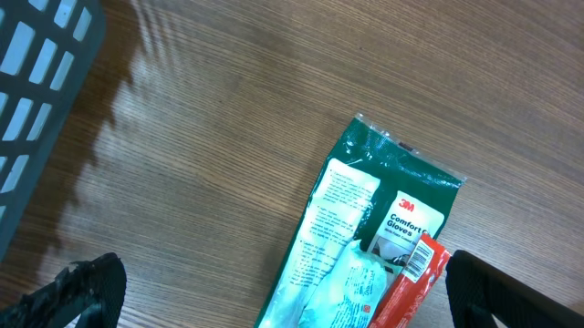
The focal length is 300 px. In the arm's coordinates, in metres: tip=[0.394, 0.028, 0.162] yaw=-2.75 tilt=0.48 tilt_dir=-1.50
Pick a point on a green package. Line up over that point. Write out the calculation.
Green package: pixel (381, 197)
Spot straight below the gripper: (260, 201)
Offset right in the image ≈ 0.110 m
Offset up in the image ≈ 0.005 m
Image right, in the arm's axes = (cos(yaw), sin(yaw)) = (cos(-2.75), sin(-2.75)) = (-0.924, -0.382)
Image up, in the arm's axes = (-sin(yaw), cos(yaw)) = (0.382, -0.924)
Move = offset right * image right + offset up * image up = 0.110 * (-0.924, -0.382) + 0.005 * (0.382, -0.924) = (-0.100, -0.047) m
New position = tip + move = (0.394, 0.028) + (-0.100, -0.047) = (0.294, -0.019) m
Distance to move = sqrt((-0.100)^2 + (-0.047)^2) = 0.110 m
Lined up before moving (within 0.02 m)? 0.110 >= 0.02, so no
